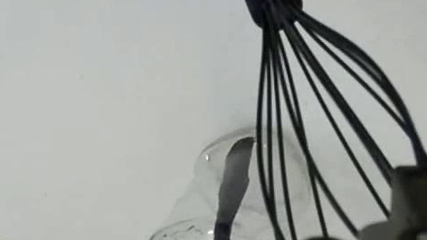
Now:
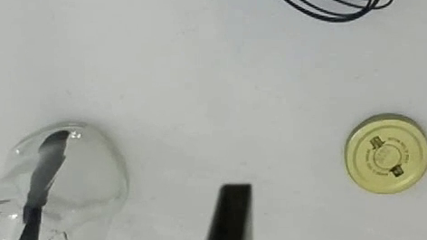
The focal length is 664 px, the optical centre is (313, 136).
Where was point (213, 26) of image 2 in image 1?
[404, 34]
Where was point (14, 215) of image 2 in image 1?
[210, 231]
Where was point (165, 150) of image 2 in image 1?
[346, 159]
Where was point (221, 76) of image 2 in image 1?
[408, 85]
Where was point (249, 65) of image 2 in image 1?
out of view
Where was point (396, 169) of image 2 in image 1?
out of view
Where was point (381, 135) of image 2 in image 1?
out of view
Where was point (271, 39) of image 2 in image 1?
out of view
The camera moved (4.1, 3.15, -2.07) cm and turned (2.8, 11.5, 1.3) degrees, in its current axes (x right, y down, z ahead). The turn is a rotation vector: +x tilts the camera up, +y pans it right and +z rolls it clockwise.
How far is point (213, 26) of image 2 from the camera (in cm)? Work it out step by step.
Same point in image 1: (404, 34)
Lens distortion: small
Corrected for the turn = (404, 34) rotated by (-2.8, -11.5, -1.3) degrees = (268, 67)
Shift in x = 268 − 213 = 55 px
Pixels from centre = 268 − 313 = -45 px
Depth = (focal length × move right − pixels from centre × move ahead) / shift = (664 × 4.1 − (-45) × (-2.07)) / 55 = (2722.4 − 93.15) / 55 = 2629.25 / 55 = 47.8 cm
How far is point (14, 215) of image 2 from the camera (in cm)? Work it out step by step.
Same point in image 1: (210, 231)
Lens distortion: small
Corrected for the turn = (210, 231) rotated by (-2.8, -11.5, -1.3) degrees = (68, 275)
Shift in y = 275 − 215 = 60 px
Pixels from centre = 275 − 136 = 139 px
Depth = (focal length × move down − pixels from centre × move ahead) / shift = (664 × 3.15 − 139 × (-2.07)) / 60 = (2091.6 − (-287.73)) / 60 = 2379.33 / 60 = 39.7 cm
